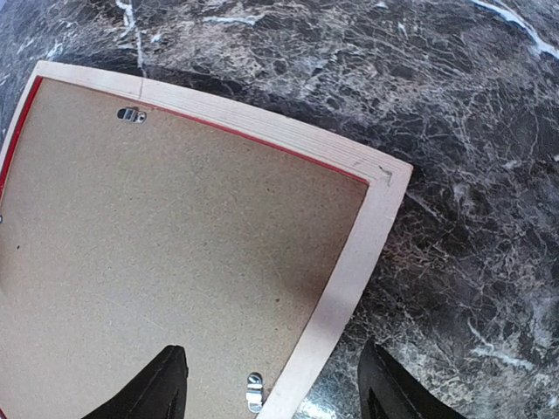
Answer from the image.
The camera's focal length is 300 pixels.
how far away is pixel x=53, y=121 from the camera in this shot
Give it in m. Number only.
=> 0.199
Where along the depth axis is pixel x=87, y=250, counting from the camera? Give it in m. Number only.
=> 0.175
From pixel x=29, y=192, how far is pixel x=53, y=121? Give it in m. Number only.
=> 0.065
